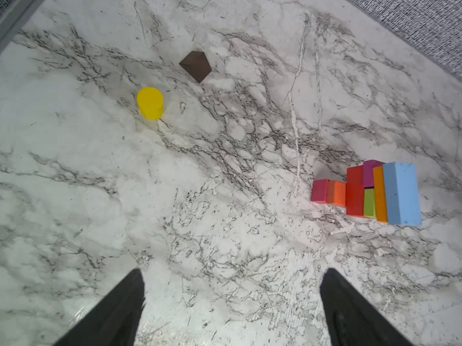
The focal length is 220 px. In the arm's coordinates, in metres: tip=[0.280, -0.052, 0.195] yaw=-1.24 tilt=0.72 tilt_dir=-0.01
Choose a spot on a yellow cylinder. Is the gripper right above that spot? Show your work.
Yellow cylinder: pixel (151, 103)
Where the gripper would land: (187, 233)
Gap right in the image: about -0.050 m
Gap up in the image: about 0.143 m
Image right, in the arm's axes = (cos(yaw), sin(yaw)) = (cos(-1.24), sin(-1.24)) = (0.325, -0.946)
Image up, in the arm's axes = (-sin(yaw), cos(yaw)) = (0.946, 0.325)
Move = gap right * image right + gap up * image up = -0.050 * (0.325, -0.946) + 0.143 * (0.946, 0.325) = (0.119, 0.094) m
New position = tip + move = (0.280, -0.052) + (0.119, 0.094) = (0.399, 0.042) m
Distance to move = sqrt(0.119^2 + 0.094^2) = 0.152 m
Lined up (within 0.02 m)? 0.152 >= 0.02, so no
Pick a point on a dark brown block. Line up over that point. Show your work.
Dark brown block: pixel (195, 66)
Where the gripper would land: (187, 233)
Gap right in the image: about 0.003 m
Gap up in the image: about 0.207 m
Image right, in the arm's axes = (cos(yaw), sin(yaw)) = (cos(-1.24), sin(-1.24)) = (0.325, -0.946)
Image up, in the arm's axes = (-sin(yaw), cos(yaw)) = (0.946, 0.325)
Move = gap right * image right + gap up * image up = 0.003 * (0.325, -0.946) + 0.207 * (0.946, 0.325) = (0.197, 0.064) m
New position = tip + move = (0.280, -0.052) + (0.197, 0.064) = (0.477, 0.012) m
Distance to move = sqrt(0.197^2 + 0.064^2) = 0.207 m
Lined up before the move (within 0.02 m)? 0.207 >= 0.02, so no
